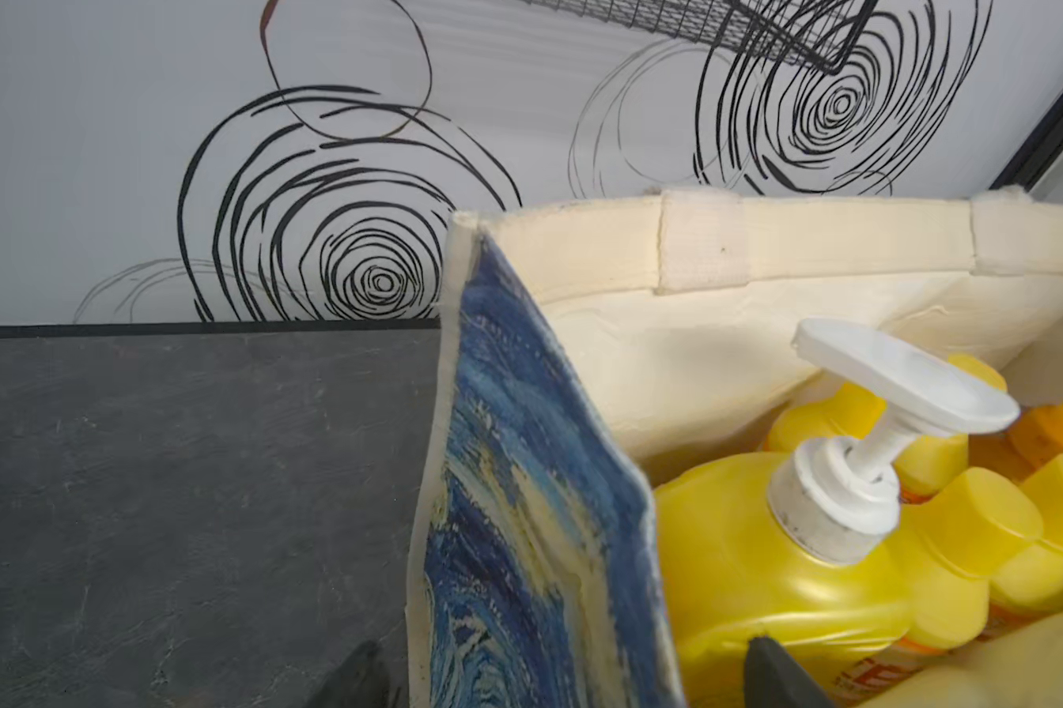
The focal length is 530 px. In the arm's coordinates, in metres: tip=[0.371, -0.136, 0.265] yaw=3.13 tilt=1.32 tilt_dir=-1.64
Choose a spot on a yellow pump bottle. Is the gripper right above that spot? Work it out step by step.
Yellow pump bottle: at (756, 559)
Spot straight below the gripper: below the picture
Error right in the picture ≈ 0.075 m
Error up in the picture ≈ 0.050 m
Picture right, in the arm's axes = (cos(yaw), sin(yaw)) = (cos(3.13), sin(3.13)) = (-1.000, 0.012)
Picture up, in the arm's axes = (-sin(yaw), cos(yaw)) = (-0.012, -1.000)
Move = error right × picture right + error up × picture up = 0.075 × (-1.000, 0.012) + 0.050 × (-0.012, -1.000) = (-0.076, -0.049) m
New position = tip + move = (0.371, -0.136) + (-0.076, -0.049) = (0.295, -0.185) m
Length of the move = √((-0.076)² + (-0.049)²) = 0.090 m
Lined up (within 0.02 m)? 0.090 ≥ 0.02, so no
